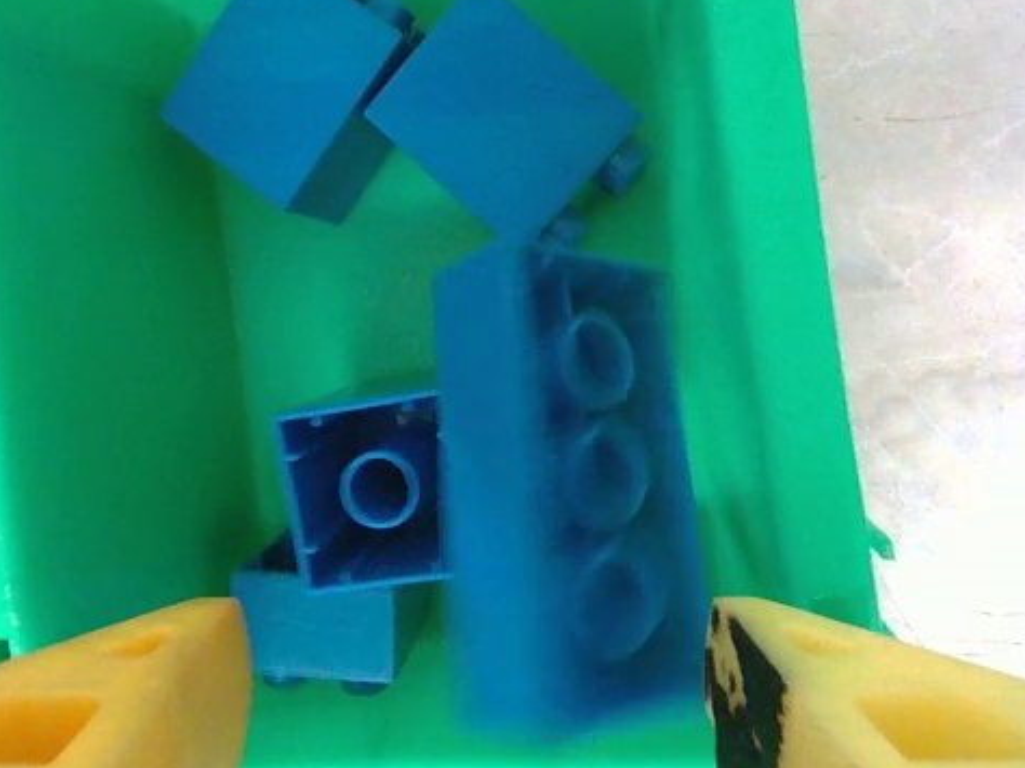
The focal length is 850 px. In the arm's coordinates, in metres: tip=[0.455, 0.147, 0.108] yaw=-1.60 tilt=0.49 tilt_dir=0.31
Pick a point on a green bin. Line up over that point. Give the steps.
Green bin: at (85, 345)
Going straight down, the gripper lands at: (546, 487)
Gap right in the picture ~ -0.069 m
Gap up in the picture ~ 0.032 m
Picture right, in the arm's axes = (cos(yaw), sin(yaw)) = (cos(-1.60), sin(-1.60)) = (-0.029, -1.000)
Picture up, in the arm's axes = (-sin(yaw), cos(yaw)) = (1.000, -0.029)
Move = gap right * picture right + gap up * picture up = -0.069 * (-0.029, -1.000) + 0.032 * (1.000, -0.029) = (0.034, 0.068) m
Target = tip + move = (0.455, 0.147) + (0.034, 0.068) = (0.489, 0.215) m
Length of the move = sqrt(0.034**2 + 0.068**2) = 0.076 m
Lined up before moving (within 0.02 m)? 0.076 >= 0.02, so no
